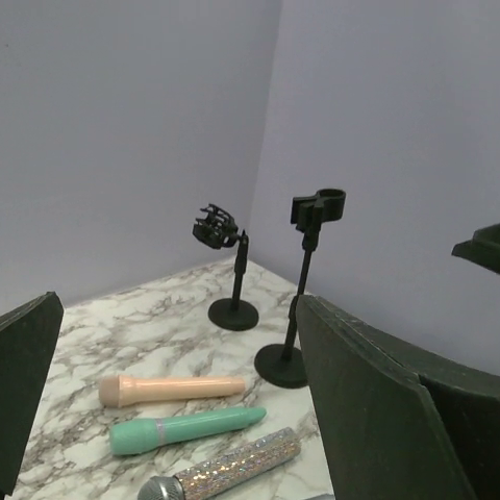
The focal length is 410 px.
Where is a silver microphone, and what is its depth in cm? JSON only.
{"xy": [206, 479], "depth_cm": 49.4}
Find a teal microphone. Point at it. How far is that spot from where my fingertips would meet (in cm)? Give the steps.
Where the fingertips would meet: pixel (181, 306), depth ≈ 14.9 cm
Teal microphone: pixel (136, 436), depth ≈ 54.0 cm
Ahead = object depth − fingertip depth = 54.0 − 14.9 = 39.1 cm
Right of the fingertips ≈ -7.6 cm
Down from the fingertips ≈ 22.3 cm
Straight-line distance = √(ahead² + right² + down²) = √(39.1² + (-7.6)² + 22.3²) = 45.6 cm
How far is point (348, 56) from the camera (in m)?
0.860
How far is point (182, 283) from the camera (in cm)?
100.4
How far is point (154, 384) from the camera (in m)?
0.633
